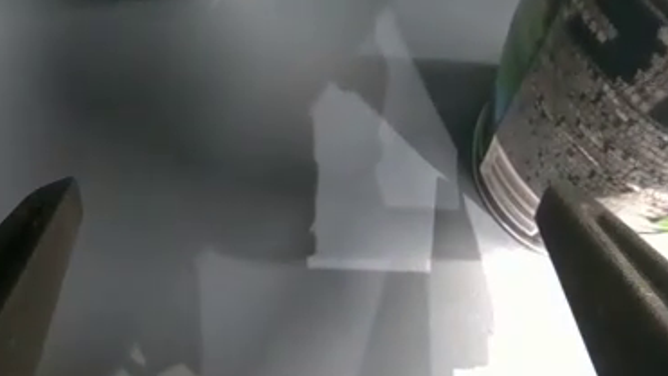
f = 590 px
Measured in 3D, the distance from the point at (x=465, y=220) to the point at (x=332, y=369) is 0.061 m.
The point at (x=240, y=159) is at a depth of 0.194 m.
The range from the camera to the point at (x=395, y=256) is 0.183 m.
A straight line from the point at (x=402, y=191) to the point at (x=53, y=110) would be 0.127 m long.
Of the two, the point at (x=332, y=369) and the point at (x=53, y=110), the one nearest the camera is the point at (x=332, y=369).
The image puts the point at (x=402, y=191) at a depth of 0.187 m.
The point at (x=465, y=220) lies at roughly 0.183 m from the camera.
